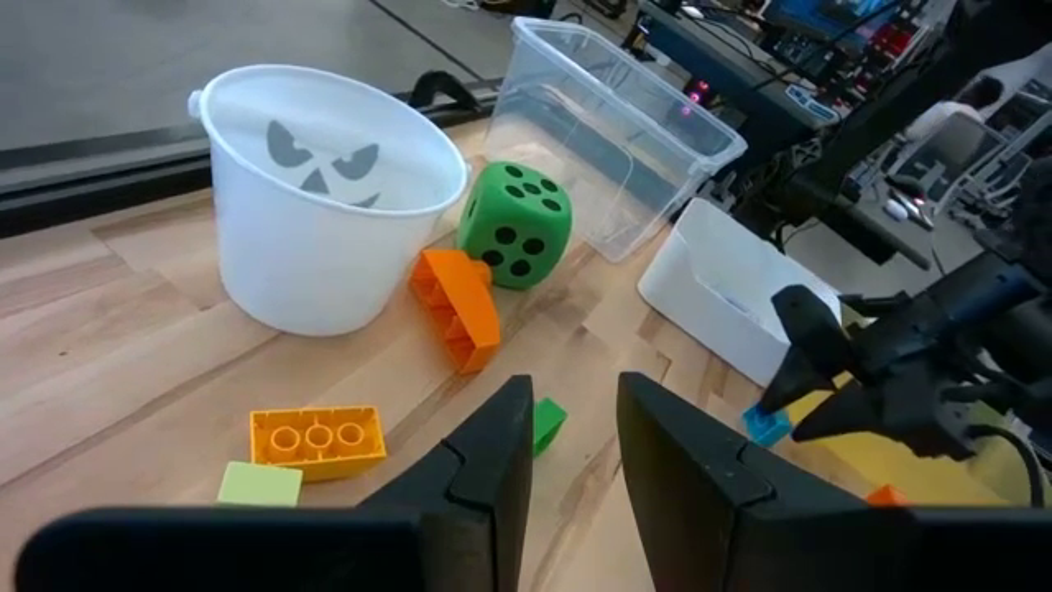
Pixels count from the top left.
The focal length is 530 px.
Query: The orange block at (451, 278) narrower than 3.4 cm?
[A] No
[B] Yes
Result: A
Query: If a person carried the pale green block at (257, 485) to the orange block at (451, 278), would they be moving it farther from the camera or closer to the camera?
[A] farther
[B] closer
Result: A
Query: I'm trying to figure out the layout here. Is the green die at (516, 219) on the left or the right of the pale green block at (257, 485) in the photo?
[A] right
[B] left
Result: A
